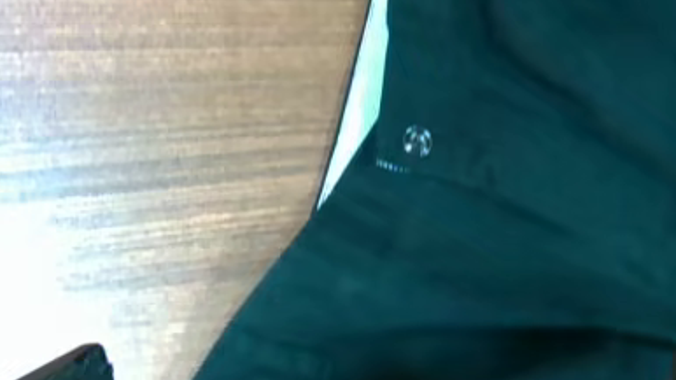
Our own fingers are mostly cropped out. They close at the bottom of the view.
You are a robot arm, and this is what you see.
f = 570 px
Input: Give the horizontal offset in the image from the fingertips to the snap button at <417, 135>.
Output: 1.2 centimetres right
Input: Left/right offset of the cloth at <643, 188> with respect to the end effector?
Output: 13.7 centimetres right
Input: What distance along the pointing axis separates the jaws from the cloth at <643, 188>?
Output: 20.4 centimetres
Input: In gripper-forward terms, how far away is the snap button at <417, 135> from the tips?
Output: 18.9 centimetres
